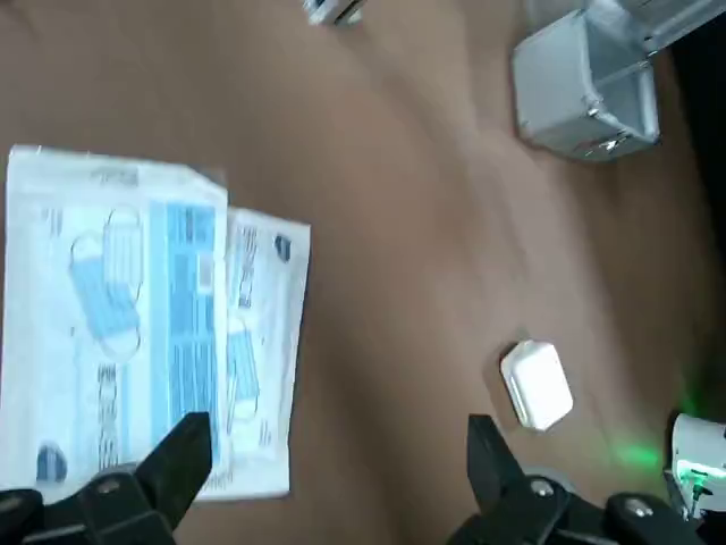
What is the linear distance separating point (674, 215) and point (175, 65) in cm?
120.9

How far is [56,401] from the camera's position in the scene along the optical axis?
0.296 meters

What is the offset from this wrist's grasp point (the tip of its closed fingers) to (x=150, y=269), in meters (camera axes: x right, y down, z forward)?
(-0.156, -0.058, 0.179)

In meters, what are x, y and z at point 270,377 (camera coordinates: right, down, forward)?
(-0.084, 0.088, 0.392)

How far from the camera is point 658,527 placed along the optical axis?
0.274 ft

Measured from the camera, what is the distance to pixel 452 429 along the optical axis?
1.777ft

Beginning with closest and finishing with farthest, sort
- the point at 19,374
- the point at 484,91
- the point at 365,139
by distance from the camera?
the point at 19,374 < the point at 365,139 < the point at 484,91

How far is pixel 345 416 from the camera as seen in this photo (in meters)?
0.449

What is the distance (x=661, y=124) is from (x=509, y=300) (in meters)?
0.862

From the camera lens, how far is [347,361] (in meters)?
0.458

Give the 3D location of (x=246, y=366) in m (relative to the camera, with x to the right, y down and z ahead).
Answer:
(-0.101, 0.075, 0.376)

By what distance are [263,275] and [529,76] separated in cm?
54.8

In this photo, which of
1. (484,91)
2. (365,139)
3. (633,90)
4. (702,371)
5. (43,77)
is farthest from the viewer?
(702,371)

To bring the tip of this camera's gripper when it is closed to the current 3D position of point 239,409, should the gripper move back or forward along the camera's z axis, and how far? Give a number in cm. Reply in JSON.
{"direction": "forward", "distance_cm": 21.2}

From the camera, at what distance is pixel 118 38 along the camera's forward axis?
13.96 inches

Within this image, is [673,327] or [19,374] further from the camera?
[673,327]

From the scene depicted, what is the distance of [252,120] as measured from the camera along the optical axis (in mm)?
420

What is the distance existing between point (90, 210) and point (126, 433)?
16.5 centimetres

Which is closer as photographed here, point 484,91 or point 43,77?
point 43,77

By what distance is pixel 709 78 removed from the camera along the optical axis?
1.215 meters

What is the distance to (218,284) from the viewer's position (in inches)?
14.28

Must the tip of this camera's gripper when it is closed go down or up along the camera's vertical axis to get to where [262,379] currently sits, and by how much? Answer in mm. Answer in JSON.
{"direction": "down", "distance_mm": 38}

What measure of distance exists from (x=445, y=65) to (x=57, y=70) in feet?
1.529

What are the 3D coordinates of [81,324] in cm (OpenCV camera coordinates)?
(-20.0, 3.2, 30.8)

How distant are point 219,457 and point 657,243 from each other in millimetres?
1075

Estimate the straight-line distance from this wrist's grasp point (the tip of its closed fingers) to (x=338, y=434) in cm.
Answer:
30.5

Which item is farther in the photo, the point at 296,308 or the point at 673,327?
the point at 673,327
